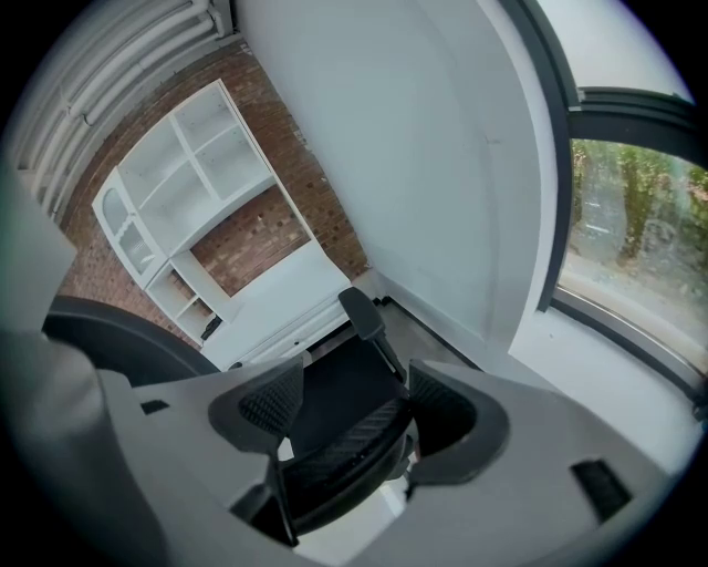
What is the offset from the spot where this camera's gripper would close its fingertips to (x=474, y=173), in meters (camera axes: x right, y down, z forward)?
(0.248, -0.273, 0.160)

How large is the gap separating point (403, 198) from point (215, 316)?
1310 millimetres

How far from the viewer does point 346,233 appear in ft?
3.96

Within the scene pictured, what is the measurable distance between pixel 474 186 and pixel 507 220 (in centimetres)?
10.0

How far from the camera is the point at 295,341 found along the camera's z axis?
2.019 ft

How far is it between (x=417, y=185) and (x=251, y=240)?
3.335 ft

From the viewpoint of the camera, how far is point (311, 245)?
103.0cm

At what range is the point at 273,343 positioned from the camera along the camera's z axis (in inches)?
23.33

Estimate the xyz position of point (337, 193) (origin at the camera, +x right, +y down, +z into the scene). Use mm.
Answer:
(-118, -576, 1025)

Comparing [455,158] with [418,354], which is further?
[418,354]

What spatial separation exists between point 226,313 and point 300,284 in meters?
0.53

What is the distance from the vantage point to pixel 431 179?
14.73 inches

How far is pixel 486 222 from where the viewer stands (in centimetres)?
31.1

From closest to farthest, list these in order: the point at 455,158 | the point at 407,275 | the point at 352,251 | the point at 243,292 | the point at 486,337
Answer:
the point at 455,158
the point at 486,337
the point at 407,275
the point at 243,292
the point at 352,251

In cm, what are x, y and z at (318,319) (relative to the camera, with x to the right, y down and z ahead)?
(-14.4, 14.7, 62.2)

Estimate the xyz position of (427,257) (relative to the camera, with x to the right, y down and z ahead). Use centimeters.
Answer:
(27.6, -9.1, 61.4)

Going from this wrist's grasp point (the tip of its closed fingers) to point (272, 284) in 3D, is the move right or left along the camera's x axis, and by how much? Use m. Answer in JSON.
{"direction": "left", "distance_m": 0.479}

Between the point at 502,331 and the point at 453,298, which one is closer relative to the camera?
the point at 502,331

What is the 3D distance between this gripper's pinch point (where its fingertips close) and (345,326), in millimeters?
1379

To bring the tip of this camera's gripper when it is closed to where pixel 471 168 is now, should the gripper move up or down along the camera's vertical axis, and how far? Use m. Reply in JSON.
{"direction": "up", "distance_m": 0.281}

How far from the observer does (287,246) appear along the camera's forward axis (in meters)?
1.08

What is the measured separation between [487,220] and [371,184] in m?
0.48

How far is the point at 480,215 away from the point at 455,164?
12.6 centimetres

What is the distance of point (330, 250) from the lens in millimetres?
1210

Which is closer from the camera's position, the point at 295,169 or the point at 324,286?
the point at 324,286

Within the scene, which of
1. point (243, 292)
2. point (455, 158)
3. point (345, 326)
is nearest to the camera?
point (455, 158)

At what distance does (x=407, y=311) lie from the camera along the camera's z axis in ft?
4.06
